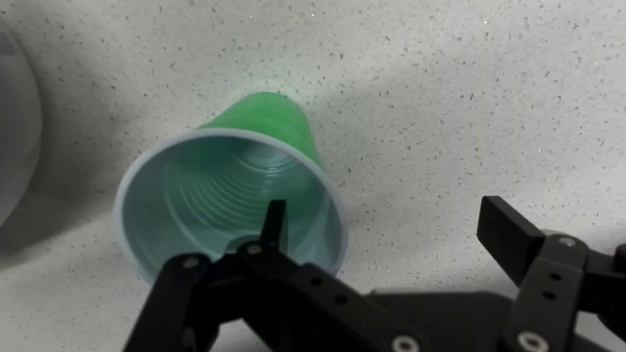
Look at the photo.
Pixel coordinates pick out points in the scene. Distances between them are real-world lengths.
The distance of the point at 37,25 from the point at 462,64 is about 26cm.
Straight-line distance, the point at 336,149 to the point at 433,48: 9cm.
A straight line from the point at 290,38 to the point at 150,327 would be 18cm long.
Between the point at 389,212 and the point at 150,327, the one lying at greater depth is the point at 389,212.
In this image, the depth of the point at 433,48 is roughly 22cm.
